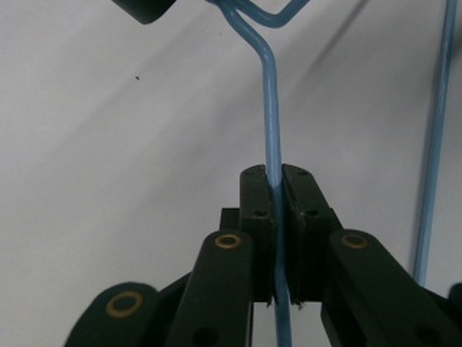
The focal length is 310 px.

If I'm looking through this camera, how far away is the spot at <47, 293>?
roughly 13.1 cm

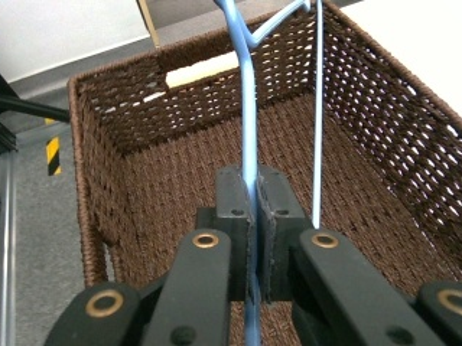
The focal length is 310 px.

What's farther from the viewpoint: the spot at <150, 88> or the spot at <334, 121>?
the spot at <334, 121>

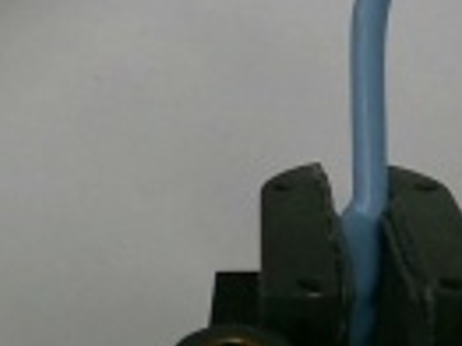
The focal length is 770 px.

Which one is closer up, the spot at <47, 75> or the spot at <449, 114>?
the spot at <449, 114>

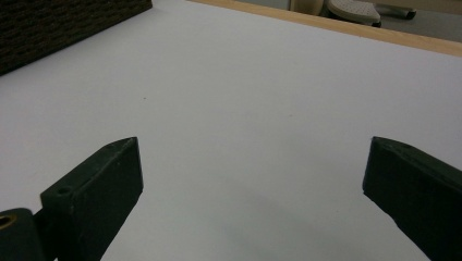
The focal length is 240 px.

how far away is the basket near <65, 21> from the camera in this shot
roughly 39.1 cm

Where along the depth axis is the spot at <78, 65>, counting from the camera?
roughly 36.4 cm

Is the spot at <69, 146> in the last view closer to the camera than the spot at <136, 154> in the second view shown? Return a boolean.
true

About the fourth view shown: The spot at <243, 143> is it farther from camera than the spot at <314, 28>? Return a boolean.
false

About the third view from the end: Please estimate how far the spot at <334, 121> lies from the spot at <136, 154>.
roughly 23.8 cm

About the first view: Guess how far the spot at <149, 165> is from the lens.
roughly 14.5 cm

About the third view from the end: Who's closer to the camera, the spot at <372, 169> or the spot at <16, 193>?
the spot at <372, 169>

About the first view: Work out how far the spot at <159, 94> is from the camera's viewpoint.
roughly 15.6 cm

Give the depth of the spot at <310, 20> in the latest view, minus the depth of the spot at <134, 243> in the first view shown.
31.2 cm

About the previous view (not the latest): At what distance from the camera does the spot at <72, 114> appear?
roughly 24.0 cm

